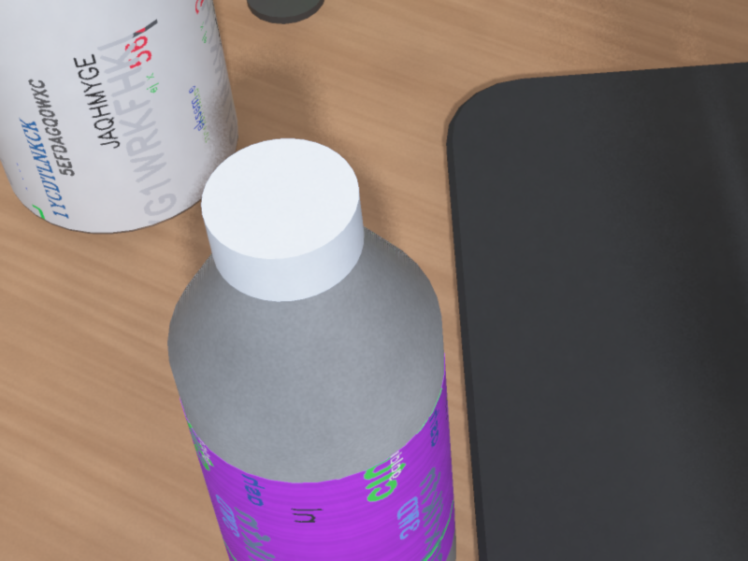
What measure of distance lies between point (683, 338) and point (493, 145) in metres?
0.089

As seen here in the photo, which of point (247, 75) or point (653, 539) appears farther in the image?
point (247, 75)

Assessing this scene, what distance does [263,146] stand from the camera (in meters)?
0.308

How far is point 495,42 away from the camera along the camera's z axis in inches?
20.50

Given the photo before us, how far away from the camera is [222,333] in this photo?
1.024 feet

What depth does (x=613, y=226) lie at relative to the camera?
45.7cm

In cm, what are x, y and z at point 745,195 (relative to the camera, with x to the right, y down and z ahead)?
(10.8, -2.5, 46.0)

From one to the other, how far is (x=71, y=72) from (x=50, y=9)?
23 mm

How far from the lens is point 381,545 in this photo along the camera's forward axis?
0.354 metres

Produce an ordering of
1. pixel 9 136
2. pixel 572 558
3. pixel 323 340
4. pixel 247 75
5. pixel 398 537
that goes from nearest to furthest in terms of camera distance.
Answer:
pixel 323 340 → pixel 398 537 → pixel 572 558 → pixel 9 136 → pixel 247 75

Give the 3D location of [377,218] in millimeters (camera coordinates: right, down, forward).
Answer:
(1, -19, 478)

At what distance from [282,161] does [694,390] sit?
0.163m

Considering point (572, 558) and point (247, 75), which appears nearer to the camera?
point (572, 558)

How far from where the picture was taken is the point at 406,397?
320 millimetres

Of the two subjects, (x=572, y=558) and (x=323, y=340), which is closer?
(x=323, y=340)

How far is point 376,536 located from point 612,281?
0.423 feet

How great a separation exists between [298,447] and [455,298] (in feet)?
0.491

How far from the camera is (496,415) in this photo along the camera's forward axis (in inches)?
16.54

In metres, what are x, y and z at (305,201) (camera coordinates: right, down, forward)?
(-0.013, -0.015, 0.298)

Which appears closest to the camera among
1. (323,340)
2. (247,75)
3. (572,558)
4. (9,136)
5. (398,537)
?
(323,340)

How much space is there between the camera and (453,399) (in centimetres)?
43.6

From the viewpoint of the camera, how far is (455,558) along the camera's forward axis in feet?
1.330

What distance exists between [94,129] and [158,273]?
0.052 m
